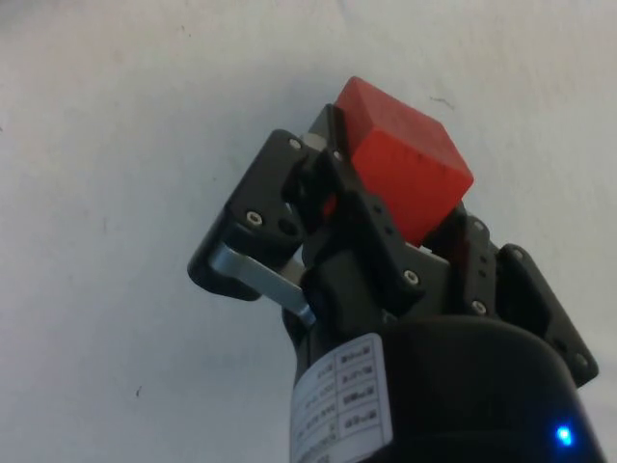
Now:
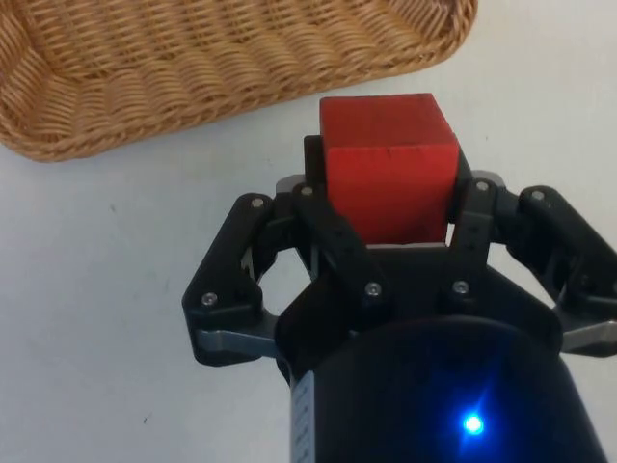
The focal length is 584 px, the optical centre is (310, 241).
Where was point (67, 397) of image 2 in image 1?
[39, 372]
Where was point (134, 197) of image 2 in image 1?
[20, 107]
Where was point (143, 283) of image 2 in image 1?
[74, 225]
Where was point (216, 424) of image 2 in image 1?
[224, 395]
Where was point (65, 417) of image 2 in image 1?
[44, 393]
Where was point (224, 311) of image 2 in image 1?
moved
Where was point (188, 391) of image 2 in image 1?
[177, 357]
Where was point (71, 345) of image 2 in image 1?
[19, 310]
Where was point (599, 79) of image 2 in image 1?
out of view
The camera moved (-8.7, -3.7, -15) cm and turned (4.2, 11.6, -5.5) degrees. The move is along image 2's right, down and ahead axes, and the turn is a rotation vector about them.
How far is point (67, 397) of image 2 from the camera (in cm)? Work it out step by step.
In image 1: (39, 372)
Lens distortion: small
Corrected for the turn = (39, 372) rotated by (-4.2, -11.6, 5.5) degrees = (-145, 401)
Shift in x = -145 - 67 = -212 px
Pixels from centre = -145 - 310 = -455 px
Depth = (focal length * move right - pixels from centre * move ahead) / shift = (584 * (-8.7) - (-455) * (-15)) / (-212) = (-5080.8 - 6825) / (-212) = -11905.8 / (-212) = 56.2 cm
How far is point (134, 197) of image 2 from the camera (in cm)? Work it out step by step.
In image 1: (20, 107)
Lens distortion: small
Corrected for the turn = (20, 107) rotated by (-4.2, -11.6, 5.5) degrees = (-125, 101)
Shift in x = -125 - 134 = -259 px
Pixels from centre = -125 - 310 = -435 px
Depth = (focal length * move right - pixels from centre * move ahead) / shift = (584 * (-8.7) - (-435) * (-15)) / (-259) = (-5080.8 - 6525) / (-259) = -11605.8 / (-259) = 44.8 cm
